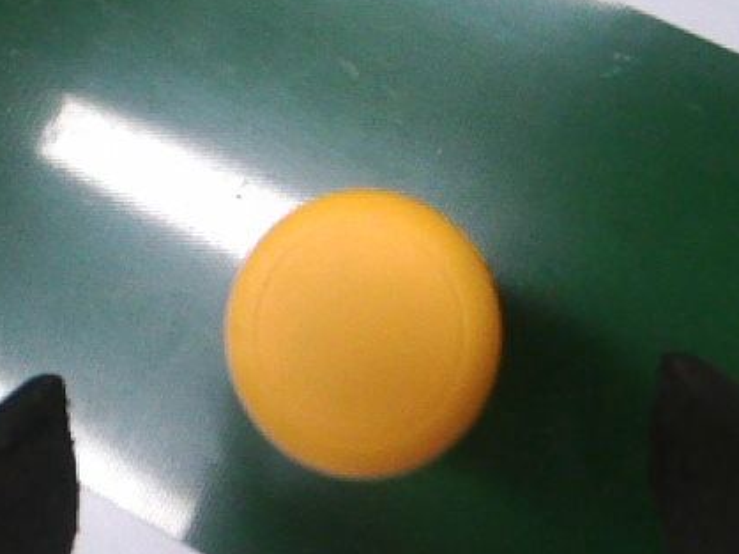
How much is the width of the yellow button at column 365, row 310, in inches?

It's about 1.6 in across.

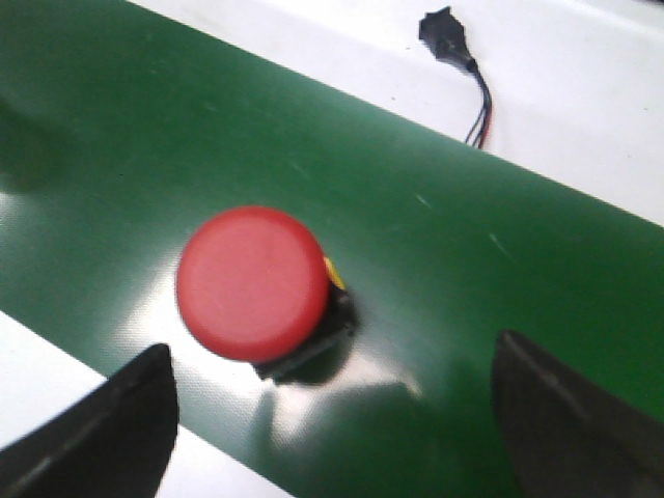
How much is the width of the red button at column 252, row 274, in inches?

It's about 1.4 in across.

